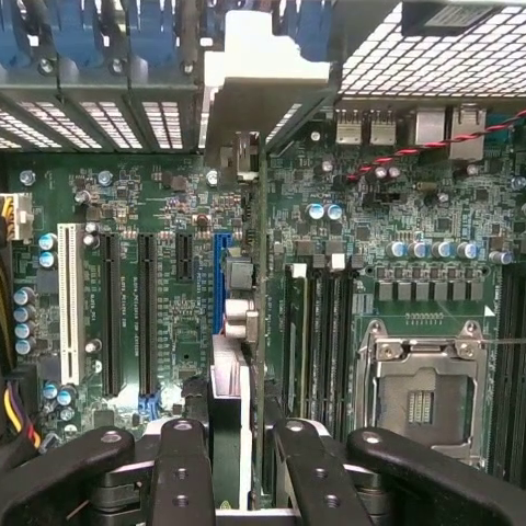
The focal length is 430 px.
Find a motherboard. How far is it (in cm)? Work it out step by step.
Position in the image: (389, 258)
Endpoints: (15, 284), (501, 295)
Span in pixels = sqrt((501 - 15)^2 + (295 - 284)^2) = 486 px
Actual span ≈ 27.4 cm
Distance from the camera = focal length * actual span / span in pixels = 430 * 27.4 / 486 = 24.2 cm
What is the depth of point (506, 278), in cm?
24.0
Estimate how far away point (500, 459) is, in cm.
25.1
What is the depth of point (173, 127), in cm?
17.4
